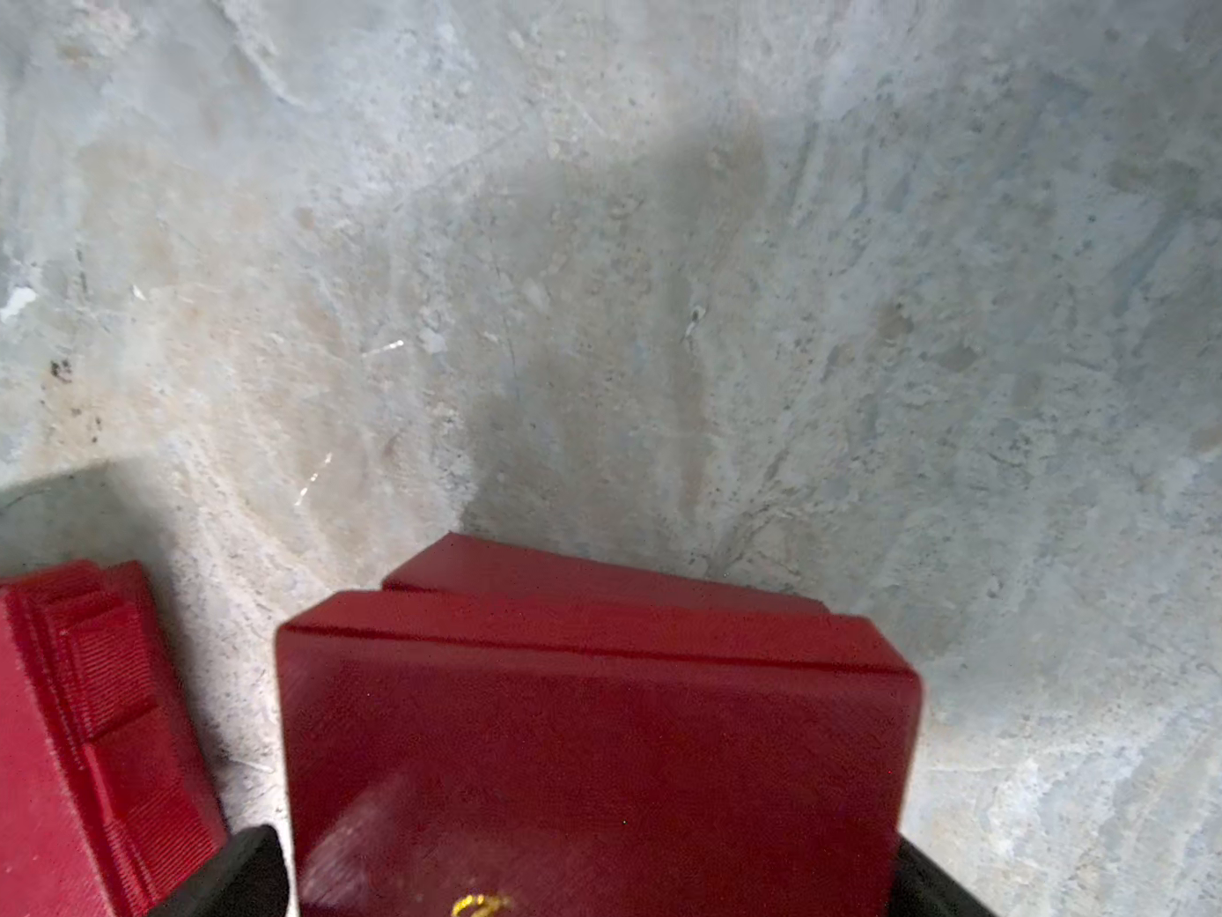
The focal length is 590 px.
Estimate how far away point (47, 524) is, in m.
0.147
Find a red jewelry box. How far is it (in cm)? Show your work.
Location: (609, 831)
Edge pixels: (292, 824), (895, 824)
Apparent span = 895 - 292 = 603 px
Real span: about 7.5 cm
Distance = focal length * real span / apparent span = 590 * 7.5 / 603 = 7.3 cm
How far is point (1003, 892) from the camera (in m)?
0.129
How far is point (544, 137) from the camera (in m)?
0.116
